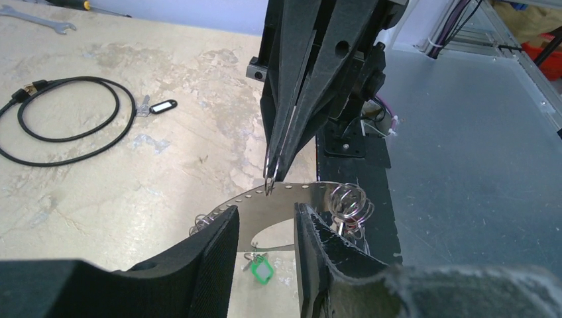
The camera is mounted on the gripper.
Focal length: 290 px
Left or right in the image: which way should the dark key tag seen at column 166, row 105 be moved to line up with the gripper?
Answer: Right.
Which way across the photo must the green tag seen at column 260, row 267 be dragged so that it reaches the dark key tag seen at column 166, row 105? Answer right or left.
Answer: Left.
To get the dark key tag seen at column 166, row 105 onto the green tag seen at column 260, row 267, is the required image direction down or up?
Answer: Down.
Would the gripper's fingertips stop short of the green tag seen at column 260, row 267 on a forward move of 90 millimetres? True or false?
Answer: False.
